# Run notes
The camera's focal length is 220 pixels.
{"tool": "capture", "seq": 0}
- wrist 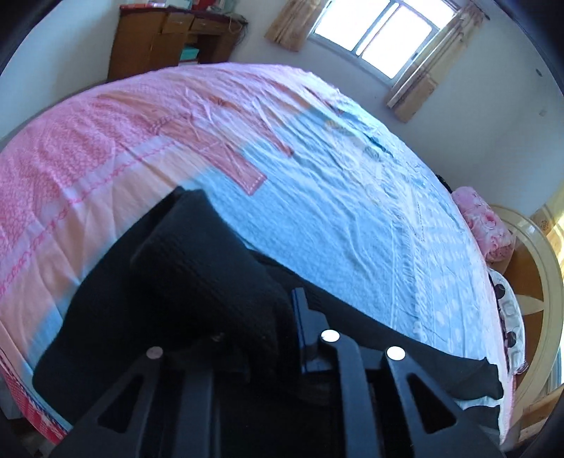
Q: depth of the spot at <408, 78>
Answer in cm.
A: Roughly 122.1 cm
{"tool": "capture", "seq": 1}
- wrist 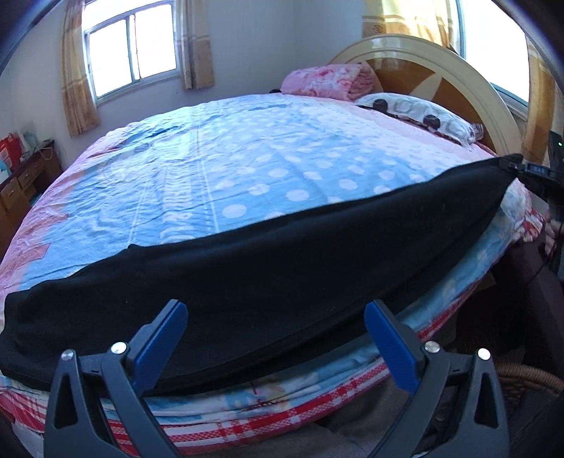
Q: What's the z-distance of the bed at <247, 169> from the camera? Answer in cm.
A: Roughly 35.8 cm
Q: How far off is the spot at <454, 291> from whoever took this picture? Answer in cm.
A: Roughly 17.4 cm
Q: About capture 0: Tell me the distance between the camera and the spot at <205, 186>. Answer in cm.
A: Roughly 17.3 cm
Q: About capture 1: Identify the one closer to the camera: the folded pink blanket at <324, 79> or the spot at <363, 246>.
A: The spot at <363, 246>
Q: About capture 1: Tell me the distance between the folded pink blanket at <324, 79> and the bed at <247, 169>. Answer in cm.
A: Roughly 110.2 cm
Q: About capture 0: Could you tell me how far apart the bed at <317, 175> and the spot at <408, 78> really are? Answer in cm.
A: Roughly 197.0 cm
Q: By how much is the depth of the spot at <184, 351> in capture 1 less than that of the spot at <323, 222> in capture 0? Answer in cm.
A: 9.3 cm
